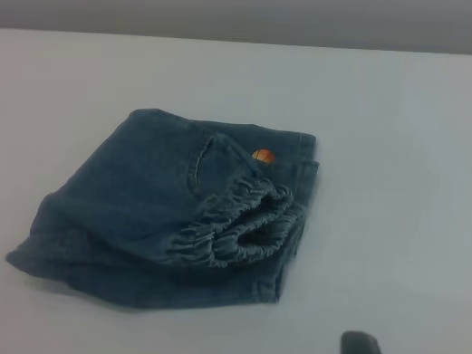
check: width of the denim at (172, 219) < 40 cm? yep
